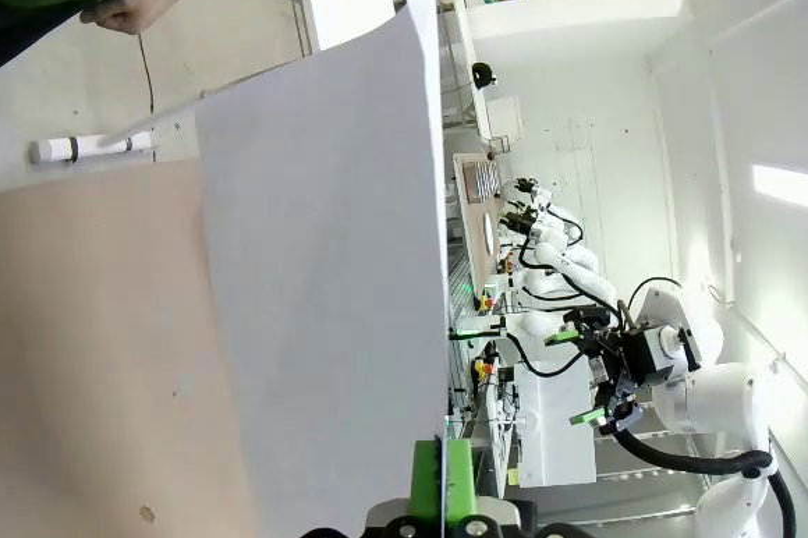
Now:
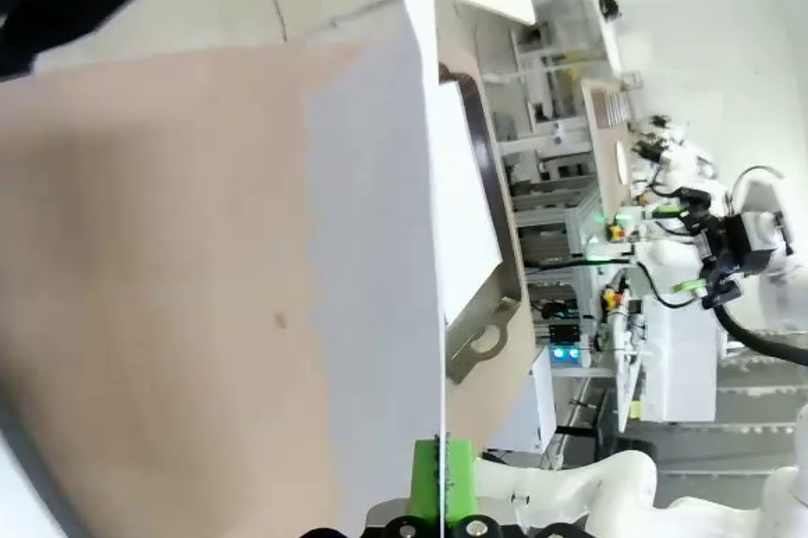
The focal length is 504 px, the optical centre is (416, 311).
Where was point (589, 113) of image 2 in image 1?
[460, 188]
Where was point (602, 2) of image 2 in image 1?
[475, 66]
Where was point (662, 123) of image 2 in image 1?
[529, 187]
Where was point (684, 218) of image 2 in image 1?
[581, 338]
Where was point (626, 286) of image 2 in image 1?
[495, 354]
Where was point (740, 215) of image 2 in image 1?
[643, 333]
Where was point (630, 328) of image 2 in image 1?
[501, 396]
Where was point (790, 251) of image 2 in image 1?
[697, 367]
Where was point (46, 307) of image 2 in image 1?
out of view
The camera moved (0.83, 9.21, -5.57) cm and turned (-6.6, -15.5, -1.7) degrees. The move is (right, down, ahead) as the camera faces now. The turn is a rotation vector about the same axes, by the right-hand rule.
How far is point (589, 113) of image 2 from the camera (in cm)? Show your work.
Same point in image 1: (460, 188)
Lens distortion: too large to triangulate
Depth by eye ≈ 179.1 cm
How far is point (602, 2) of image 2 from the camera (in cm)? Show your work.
Same point in image 1: (475, 66)
Lens distortion: too large to triangulate
Depth by eye ≈ 255.6 cm
